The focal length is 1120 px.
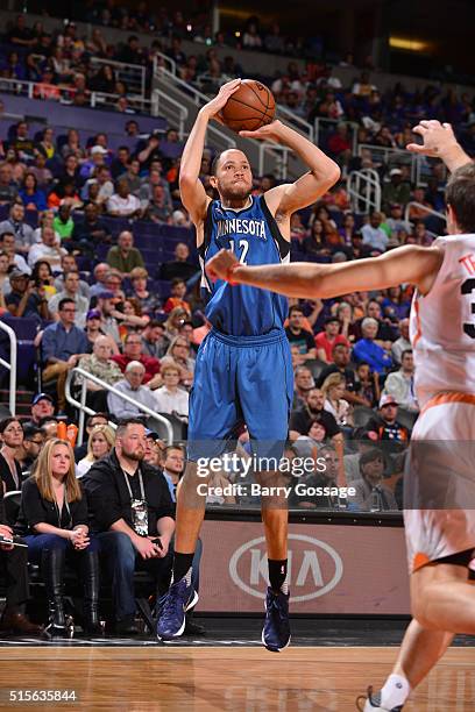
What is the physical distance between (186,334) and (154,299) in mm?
1541

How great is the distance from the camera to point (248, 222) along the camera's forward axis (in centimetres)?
582

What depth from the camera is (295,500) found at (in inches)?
327

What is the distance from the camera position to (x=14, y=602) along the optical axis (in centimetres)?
737

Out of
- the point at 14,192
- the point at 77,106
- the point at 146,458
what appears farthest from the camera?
the point at 77,106

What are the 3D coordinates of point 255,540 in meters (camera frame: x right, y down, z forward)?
(0.13, 1.35, 8.20)

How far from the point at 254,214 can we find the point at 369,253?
36.9 ft

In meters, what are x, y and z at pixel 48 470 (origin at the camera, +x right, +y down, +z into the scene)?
(-1.33, 0.81, 7.88)

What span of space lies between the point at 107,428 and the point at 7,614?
1.93m

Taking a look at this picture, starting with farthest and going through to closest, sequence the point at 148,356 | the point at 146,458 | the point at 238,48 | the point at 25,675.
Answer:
1. the point at 238,48
2. the point at 148,356
3. the point at 146,458
4. the point at 25,675

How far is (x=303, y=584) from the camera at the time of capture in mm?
8305

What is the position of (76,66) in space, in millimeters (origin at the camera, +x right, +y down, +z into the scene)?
(-2689, -4824, 18656)

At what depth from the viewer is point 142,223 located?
583 inches

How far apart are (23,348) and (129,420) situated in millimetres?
3074

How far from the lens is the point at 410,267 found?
375 cm

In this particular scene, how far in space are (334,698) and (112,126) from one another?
13901 mm

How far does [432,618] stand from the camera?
362 centimetres

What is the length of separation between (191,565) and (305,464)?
246 centimetres

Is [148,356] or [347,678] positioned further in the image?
[148,356]

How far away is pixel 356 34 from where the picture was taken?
1075 inches

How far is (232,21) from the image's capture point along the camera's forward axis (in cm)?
2775

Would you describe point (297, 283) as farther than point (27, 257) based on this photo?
No

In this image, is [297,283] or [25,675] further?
[25,675]
